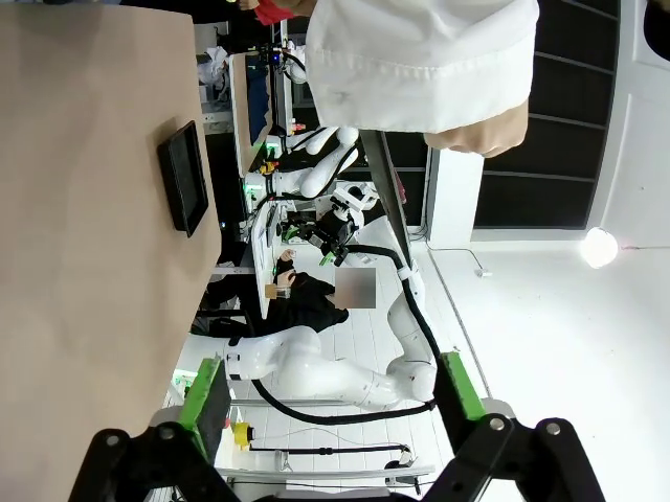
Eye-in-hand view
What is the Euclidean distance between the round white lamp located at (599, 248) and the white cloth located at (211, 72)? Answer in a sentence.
It's about 303.1cm.
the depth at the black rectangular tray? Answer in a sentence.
The black rectangular tray sits about 64.4cm away.
